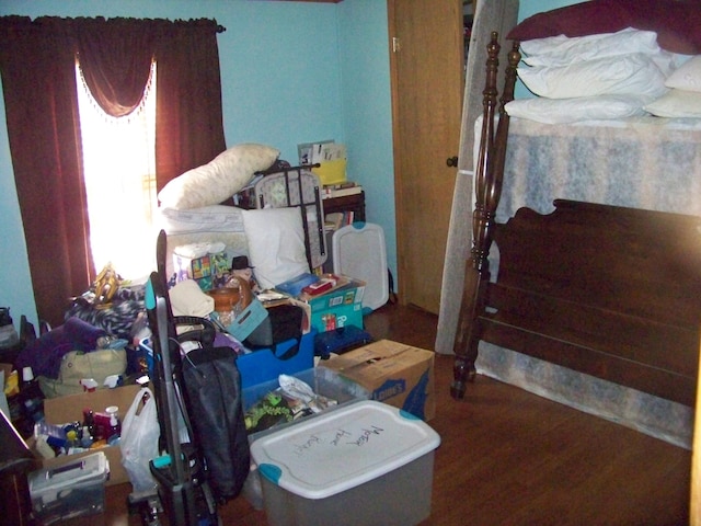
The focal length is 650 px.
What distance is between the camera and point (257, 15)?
4141 mm

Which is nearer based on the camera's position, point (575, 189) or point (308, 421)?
point (308, 421)

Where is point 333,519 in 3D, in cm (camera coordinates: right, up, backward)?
(-5, -76, -194)

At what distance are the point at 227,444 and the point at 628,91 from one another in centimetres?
198

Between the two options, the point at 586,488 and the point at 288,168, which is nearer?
the point at 586,488

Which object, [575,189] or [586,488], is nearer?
[586,488]

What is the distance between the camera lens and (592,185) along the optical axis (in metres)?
2.77

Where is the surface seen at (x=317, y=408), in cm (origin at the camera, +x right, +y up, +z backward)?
(-13, -58, -264)

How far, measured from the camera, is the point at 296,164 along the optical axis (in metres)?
4.47

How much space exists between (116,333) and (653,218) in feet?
8.17

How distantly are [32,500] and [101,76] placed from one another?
2.29m

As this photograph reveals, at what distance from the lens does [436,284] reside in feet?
13.5

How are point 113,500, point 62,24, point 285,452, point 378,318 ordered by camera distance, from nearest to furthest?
1. point 285,452
2. point 113,500
3. point 62,24
4. point 378,318

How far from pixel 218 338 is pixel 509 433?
1359 mm

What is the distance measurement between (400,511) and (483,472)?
0.51 m

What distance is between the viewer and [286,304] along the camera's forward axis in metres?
3.32

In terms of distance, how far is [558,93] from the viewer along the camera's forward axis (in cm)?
271

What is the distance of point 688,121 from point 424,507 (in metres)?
1.68

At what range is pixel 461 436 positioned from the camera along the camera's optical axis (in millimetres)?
2756

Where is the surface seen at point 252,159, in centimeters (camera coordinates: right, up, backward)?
(-57, 60, -379)

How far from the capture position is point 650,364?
2.50 m

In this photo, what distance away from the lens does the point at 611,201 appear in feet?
8.94

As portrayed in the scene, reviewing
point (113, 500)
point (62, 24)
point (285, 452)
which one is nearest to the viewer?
point (285, 452)
